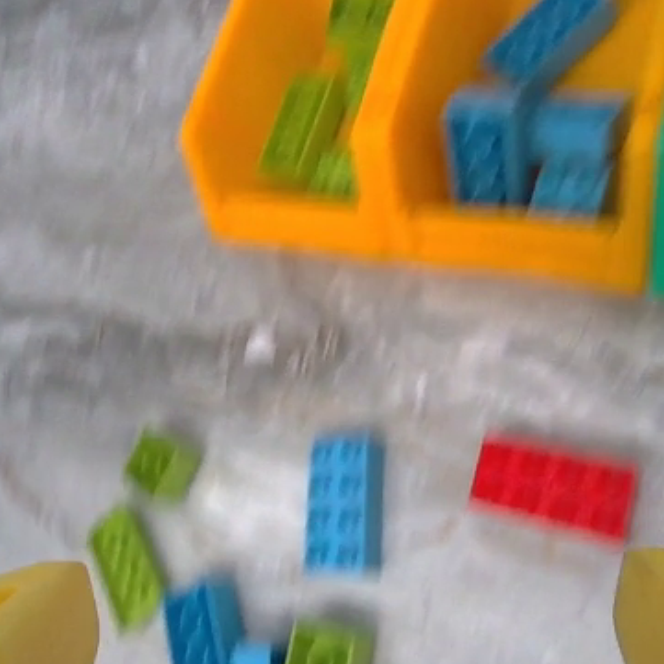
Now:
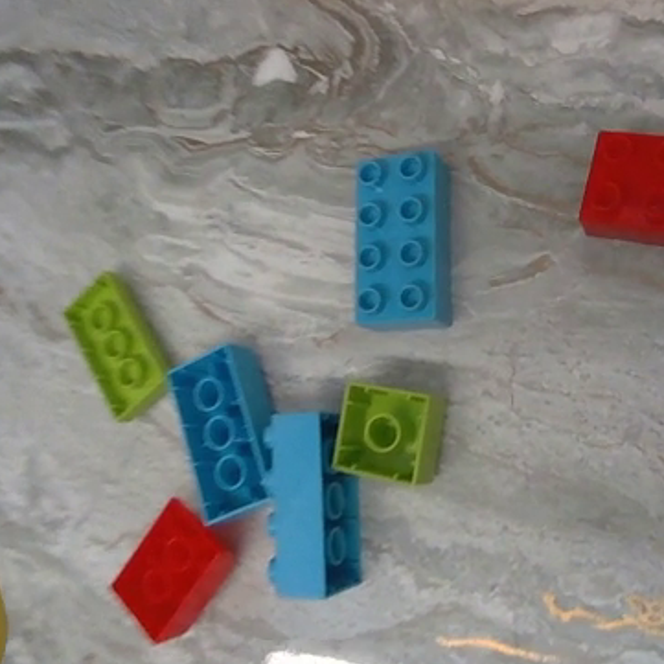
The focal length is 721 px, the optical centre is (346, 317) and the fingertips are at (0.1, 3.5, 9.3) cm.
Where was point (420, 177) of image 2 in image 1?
[356, 459]
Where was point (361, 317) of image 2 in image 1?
[309, 568]
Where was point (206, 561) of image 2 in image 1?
out of view
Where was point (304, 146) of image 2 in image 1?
[279, 413]
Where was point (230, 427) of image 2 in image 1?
[205, 652]
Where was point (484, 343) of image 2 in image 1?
[404, 591]
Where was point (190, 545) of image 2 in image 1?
out of view
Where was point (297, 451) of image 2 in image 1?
out of view
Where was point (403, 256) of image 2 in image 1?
[342, 520]
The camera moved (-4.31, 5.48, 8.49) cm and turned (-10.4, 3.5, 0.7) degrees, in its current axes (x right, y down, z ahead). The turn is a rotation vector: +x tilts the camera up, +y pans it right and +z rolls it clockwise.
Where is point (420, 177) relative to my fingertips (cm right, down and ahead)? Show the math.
Same point in image 1: (356, 459)
Lens distortion: small
Corrected for the turn = (356, 459) rotated by (10.4, -3.5, -0.7) degrees = (313, 327)
Parallax in y = 327 − 177 = 150 px
Pixels from centre = 327 − 317 = 10 px
Depth = (focal length × move down − pixels from centre × move ahead) ÷ parallax = (721 × 5.48 − 10 × 8.49) ÷ 150 = (3951.08 − 84.9) ÷ 150 = 3866.18 ÷ 150 = 25.8 cm
Right of the camera = (x − centre x) × depth ÷ focal length = (420 − 346) × 25.8 ÷ 721 = 2.6 cm
Down from the camera = (y − centre y) × depth ÷ focal length = (177 − 317) × 25.8 ÷ 721 = -5.0 cm
From the fingertips = (right, down, depth) − fingertips = (2.6, -5.0, 25.8) − (0.1, 3.5, 9.3) = (2.5, -8.5, 16.5) cm
Is that point where the fingertips would close? no
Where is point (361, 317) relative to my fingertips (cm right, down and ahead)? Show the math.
Same point in image 1: (309, 568)
Lens distortion: small
Corrected for the turn = (309, 568) rotated by (10.4, -3.5, -0.7) degrees = (269, 430)
Parallax in y = 430 − 317 = 113 px
Pixels from centre = 430 − 317 = 113 px
Depth = (focal length × move down − pixels from centre × move ahead) ÷ parallax = (721 × 5.48 − 113 × 8.49) ÷ 113 = (3951.08 − 959.37) ÷ 113 = 2991.71 ÷ 113 = 26.5 cm
Right of the camera = (x − centre x) × depth ÷ focal length = (361 − 346) × 26.5 ÷ 721 = 0.6 cm
Down from the camera = (y − centre y) × depth ÷ focal length = (317 − 317) × 26.5 ÷ 721 = 0.0 cm
From the fingertips = (right, down, depth) − fingertips = (0.6, 0.0, 26.5) − (0.1, 3.5, 9.3) = (0.5, -3.5, 17.2) cm
Is that point where the fingertips would close? no
